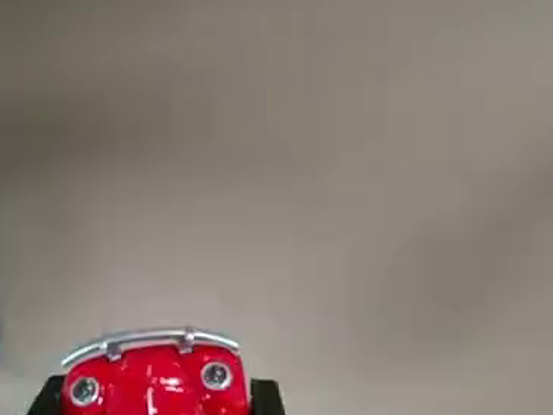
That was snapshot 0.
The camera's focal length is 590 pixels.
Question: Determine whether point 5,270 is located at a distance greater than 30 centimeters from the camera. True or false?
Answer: true

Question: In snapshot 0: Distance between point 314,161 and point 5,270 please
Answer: 26.2 centimeters

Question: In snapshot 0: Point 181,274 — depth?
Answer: 47.9 centimeters

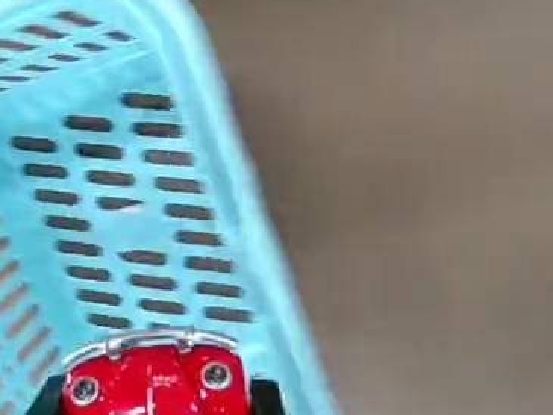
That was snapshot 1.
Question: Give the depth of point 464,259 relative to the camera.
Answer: 43.3 centimeters

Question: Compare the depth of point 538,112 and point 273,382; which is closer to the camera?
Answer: point 273,382

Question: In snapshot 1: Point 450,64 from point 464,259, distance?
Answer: 13.5 centimeters

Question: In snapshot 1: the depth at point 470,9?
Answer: 39.2 centimeters

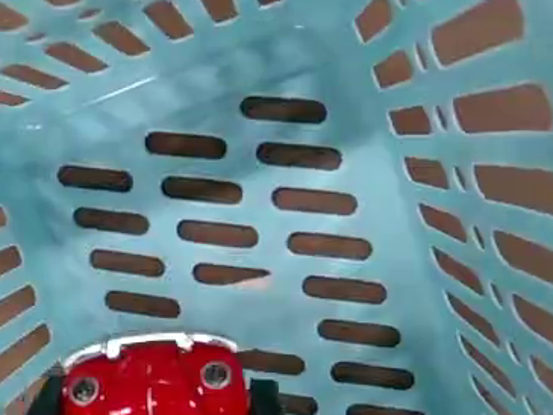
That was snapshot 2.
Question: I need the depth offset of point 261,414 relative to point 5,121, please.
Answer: -12.3 centimeters

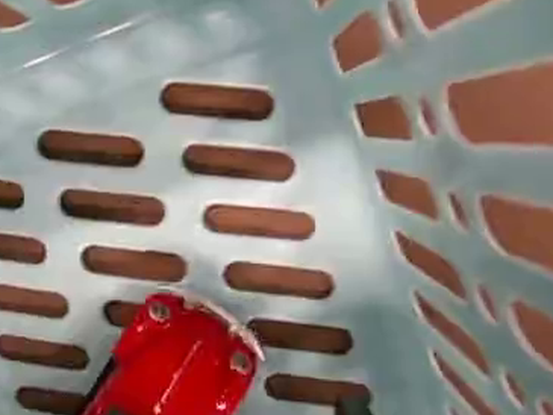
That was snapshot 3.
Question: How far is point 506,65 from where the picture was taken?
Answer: 8.9 centimeters

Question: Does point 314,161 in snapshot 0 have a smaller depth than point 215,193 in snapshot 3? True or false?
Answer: false

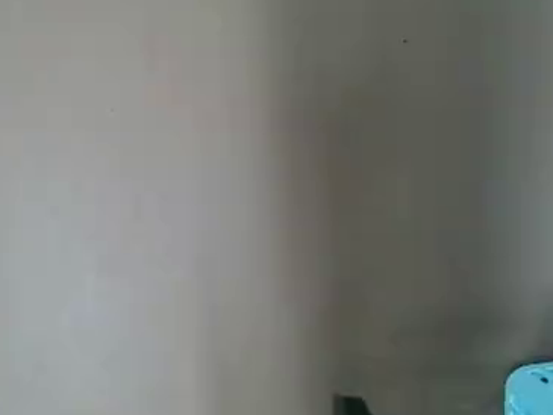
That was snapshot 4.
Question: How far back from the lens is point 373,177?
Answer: 61.9 centimeters

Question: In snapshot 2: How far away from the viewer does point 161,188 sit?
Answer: 27.0 centimeters

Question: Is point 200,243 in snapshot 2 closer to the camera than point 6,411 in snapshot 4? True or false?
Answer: true

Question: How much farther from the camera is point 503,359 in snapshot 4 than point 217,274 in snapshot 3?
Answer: 46.2 centimeters

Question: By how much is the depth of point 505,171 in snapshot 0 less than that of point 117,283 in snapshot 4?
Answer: 10.8 centimeters

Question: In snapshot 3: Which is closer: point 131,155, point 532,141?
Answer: point 532,141

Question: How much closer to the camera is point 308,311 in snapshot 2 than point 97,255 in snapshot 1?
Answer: 15.6 centimeters

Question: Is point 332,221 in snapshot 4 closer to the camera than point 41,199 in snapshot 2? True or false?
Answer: false

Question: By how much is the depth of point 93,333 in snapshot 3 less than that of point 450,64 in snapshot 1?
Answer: 19.1 centimeters

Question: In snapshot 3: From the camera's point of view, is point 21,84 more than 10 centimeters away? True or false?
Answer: true

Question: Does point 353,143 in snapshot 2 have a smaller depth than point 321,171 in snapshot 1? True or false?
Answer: true

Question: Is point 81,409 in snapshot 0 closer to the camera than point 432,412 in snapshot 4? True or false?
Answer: true

